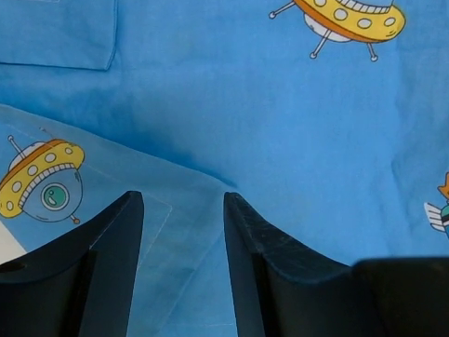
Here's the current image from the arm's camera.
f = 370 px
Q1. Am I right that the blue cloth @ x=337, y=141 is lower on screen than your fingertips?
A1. no

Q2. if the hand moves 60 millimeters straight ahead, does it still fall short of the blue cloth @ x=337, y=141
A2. no

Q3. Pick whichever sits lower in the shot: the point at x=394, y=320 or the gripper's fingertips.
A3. the point at x=394, y=320

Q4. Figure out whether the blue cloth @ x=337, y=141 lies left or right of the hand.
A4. right

